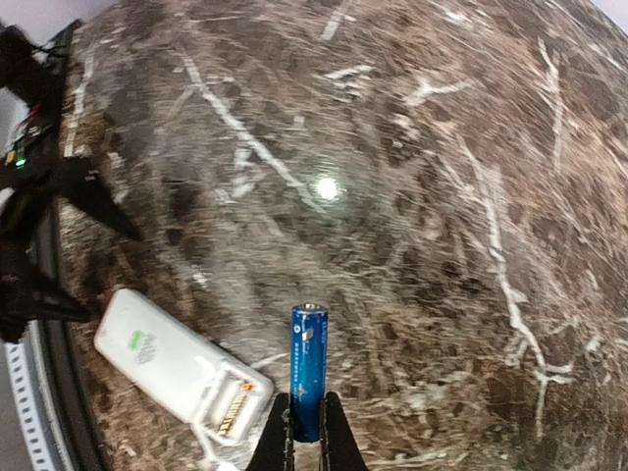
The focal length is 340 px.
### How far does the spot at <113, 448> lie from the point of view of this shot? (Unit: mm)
208

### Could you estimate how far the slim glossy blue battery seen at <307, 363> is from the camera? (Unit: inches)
3.5

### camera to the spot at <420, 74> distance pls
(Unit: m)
0.257

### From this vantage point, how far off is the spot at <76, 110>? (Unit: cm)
33.8

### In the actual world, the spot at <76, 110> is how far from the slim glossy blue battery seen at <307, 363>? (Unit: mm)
430

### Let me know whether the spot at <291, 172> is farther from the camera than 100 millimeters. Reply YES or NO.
YES

